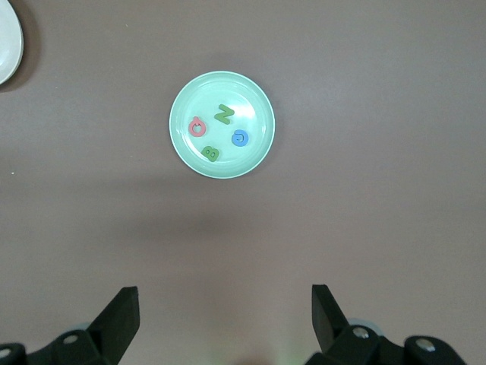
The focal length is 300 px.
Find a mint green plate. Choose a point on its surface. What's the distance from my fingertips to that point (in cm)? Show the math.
Where the fingertips would meet: pixel (225, 290), depth ~ 16.4 cm
Mint green plate: pixel (222, 121), depth ~ 56.9 cm
Ahead = object depth - fingertip depth = 56.9 - 16.4 = 40.5 cm
Right of the fingertips ~ -3.3 cm
Down from the fingertips ~ -18.0 cm
Straight-line distance = sqrt(ahead**2 + right**2 + down**2) = sqrt(40.5**2 + (-3.3)**2 + (-18.0)**2) = 44.4 cm
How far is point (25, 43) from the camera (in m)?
0.56
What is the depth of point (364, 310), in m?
0.63
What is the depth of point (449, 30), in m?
0.53
